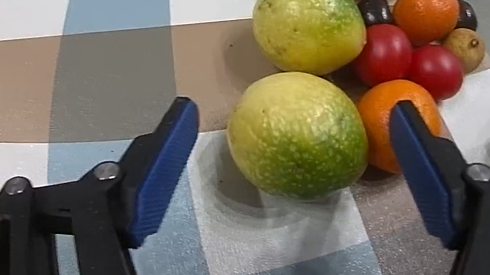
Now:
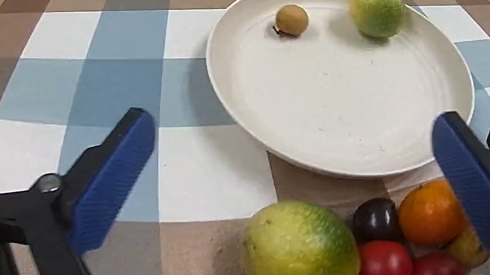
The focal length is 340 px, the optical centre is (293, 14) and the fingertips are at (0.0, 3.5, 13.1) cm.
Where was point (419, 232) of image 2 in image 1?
[415, 23]
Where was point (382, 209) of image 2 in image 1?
[379, 6]
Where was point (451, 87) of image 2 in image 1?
out of view
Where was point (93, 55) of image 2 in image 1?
out of view
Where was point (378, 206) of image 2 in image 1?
[375, 4]
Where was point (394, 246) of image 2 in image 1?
[395, 30]
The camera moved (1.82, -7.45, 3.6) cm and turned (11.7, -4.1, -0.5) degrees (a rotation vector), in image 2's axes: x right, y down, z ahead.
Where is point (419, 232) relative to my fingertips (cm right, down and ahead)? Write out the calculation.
In image 1: (415, 23)
Lens distortion: too large to triangulate
Depth by eye ≈ 14.9 cm
Right of the camera ≈ 6.9 cm
Down from the camera ≈ 12.0 cm
From the fingertips = (right, down, depth) - fingertips = (6.9, 12.0, 14.9) - (0.0, 3.5, 13.1) = (6.9, 8.5, 1.8) cm
Between the fingers? no
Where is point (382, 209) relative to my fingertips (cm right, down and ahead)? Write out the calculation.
In image 1: (379, 6)
Lens distortion: too large to triangulate
Depth by eye ≈ 16.5 cm
Right of the camera ≈ 5.1 cm
Down from the camera ≈ 11.0 cm
From the fingertips = (right, down, depth) - fingertips = (5.1, 11.0, 16.5) - (0.0, 3.5, 13.1) = (5.1, 7.5, 3.4) cm
Between the fingers? no
